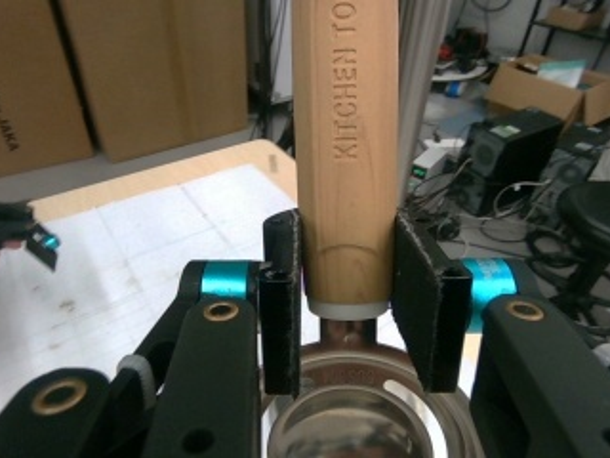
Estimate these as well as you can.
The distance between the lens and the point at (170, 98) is 187.0 cm.
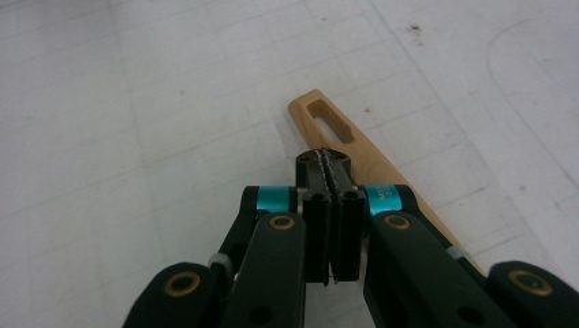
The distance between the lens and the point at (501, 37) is 13.6 cm.
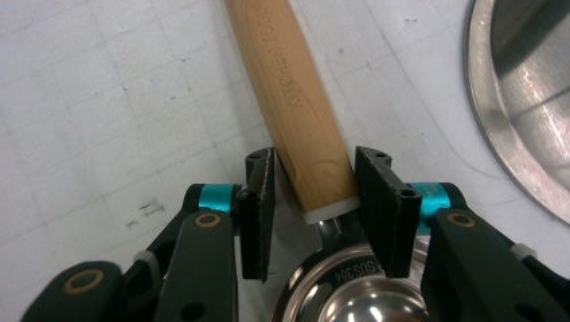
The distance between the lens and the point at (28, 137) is 11.4 cm.
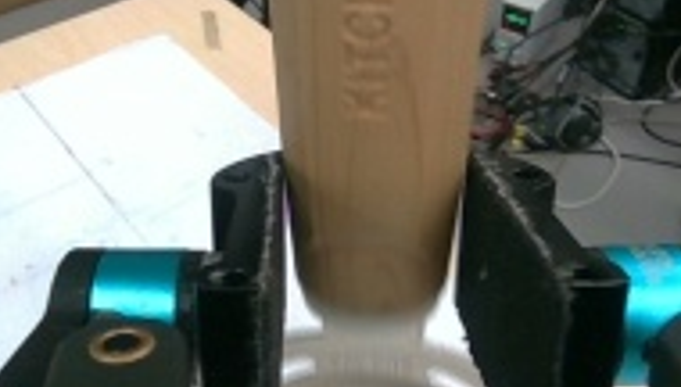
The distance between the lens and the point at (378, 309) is 10.1 cm.
